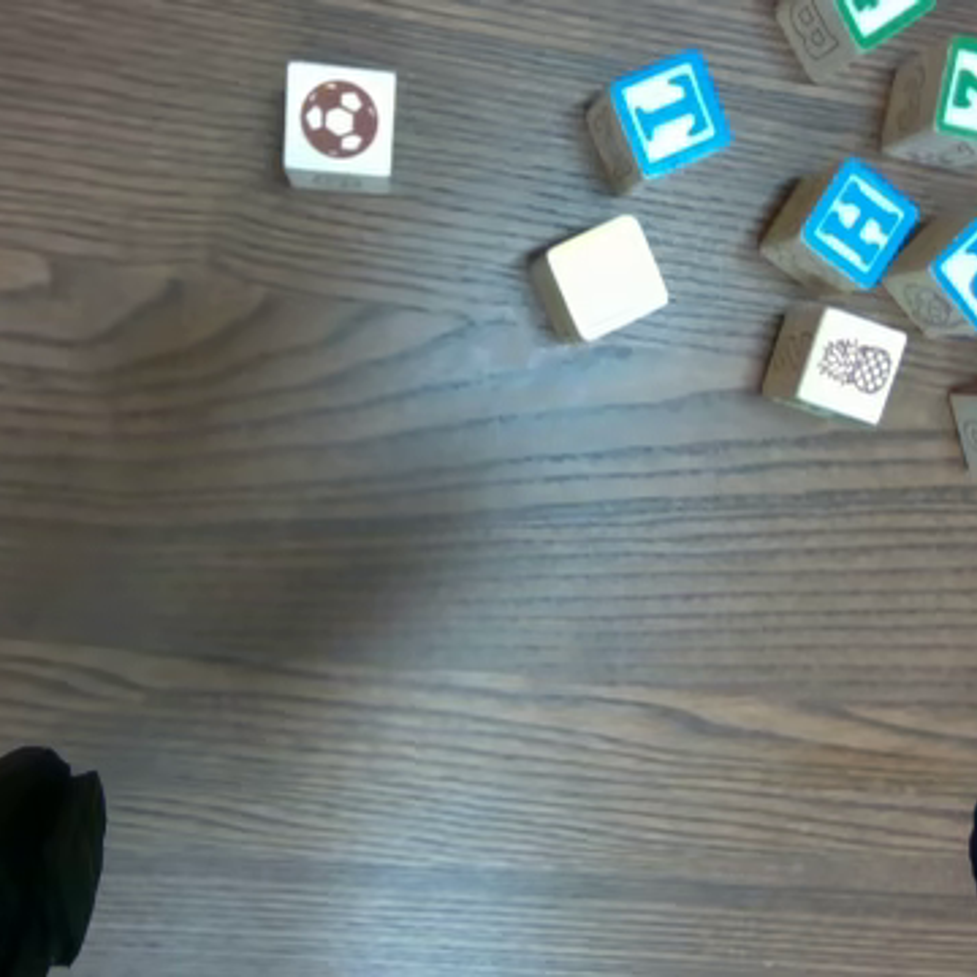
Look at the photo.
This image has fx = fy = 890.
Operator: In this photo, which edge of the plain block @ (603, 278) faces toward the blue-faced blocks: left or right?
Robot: Right.
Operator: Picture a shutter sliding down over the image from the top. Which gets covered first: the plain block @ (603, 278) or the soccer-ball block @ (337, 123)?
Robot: The soccer-ball block.
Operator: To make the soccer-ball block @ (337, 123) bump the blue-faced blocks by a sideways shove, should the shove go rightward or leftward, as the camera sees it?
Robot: Rightward.
